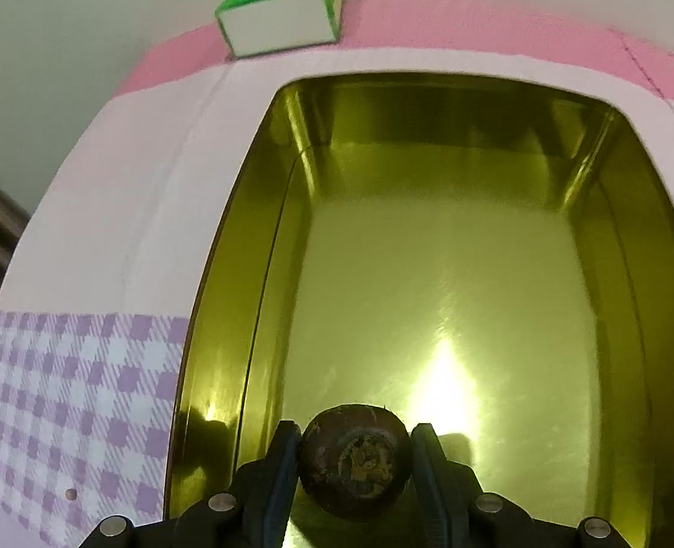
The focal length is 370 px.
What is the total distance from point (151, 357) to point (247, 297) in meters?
0.06

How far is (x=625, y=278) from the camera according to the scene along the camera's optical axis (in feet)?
0.46

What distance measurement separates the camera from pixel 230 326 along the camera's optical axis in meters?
0.13

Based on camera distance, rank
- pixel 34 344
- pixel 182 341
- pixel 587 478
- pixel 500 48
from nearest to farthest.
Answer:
1. pixel 587 478
2. pixel 182 341
3. pixel 34 344
4. pixel 500 48

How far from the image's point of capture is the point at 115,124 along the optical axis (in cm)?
28.4

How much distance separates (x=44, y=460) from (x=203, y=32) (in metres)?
0.45

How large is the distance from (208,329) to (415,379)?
78mm

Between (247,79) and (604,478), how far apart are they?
13.35 inches

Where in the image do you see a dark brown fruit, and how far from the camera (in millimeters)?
(354, 461), 99 millimeters

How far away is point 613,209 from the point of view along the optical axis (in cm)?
15.4

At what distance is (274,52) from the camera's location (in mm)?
287

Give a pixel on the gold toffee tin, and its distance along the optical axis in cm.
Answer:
(654,312), 11.5 cm

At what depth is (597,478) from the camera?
102mm

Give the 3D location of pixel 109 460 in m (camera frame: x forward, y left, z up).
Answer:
(0.135, 0.110, -0.083)

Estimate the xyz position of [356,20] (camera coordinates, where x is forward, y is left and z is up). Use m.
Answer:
(0.305, -0.015, 0.254)

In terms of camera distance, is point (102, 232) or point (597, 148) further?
point (102, 232)

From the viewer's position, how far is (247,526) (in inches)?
2.57

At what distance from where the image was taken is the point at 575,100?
143 millimetres

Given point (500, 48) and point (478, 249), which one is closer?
point (478, 249)
